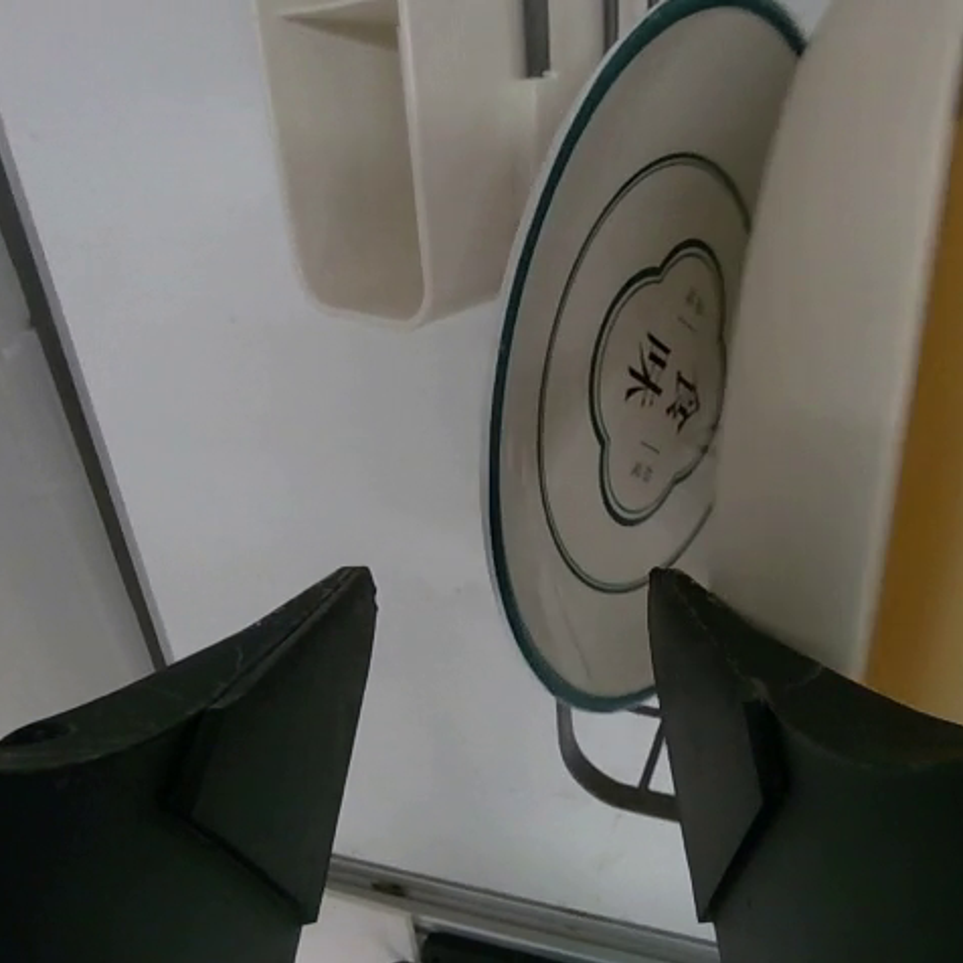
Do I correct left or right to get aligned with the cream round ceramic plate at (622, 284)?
right

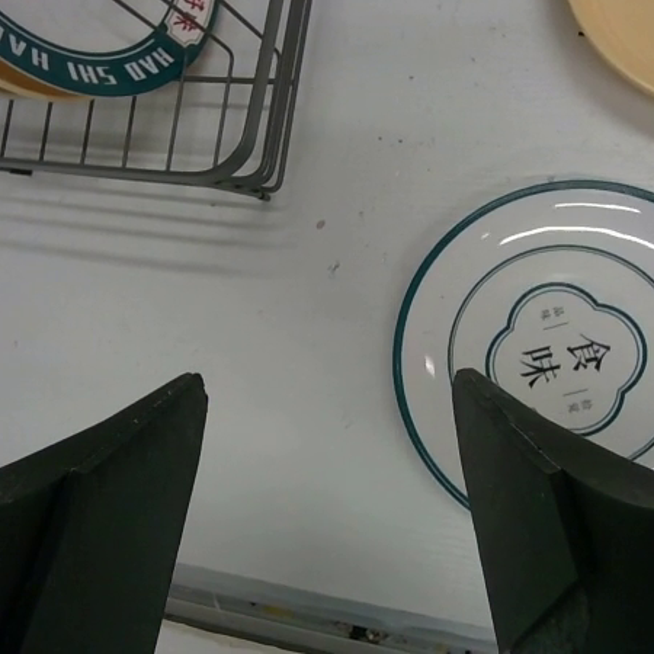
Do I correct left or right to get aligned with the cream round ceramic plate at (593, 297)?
right

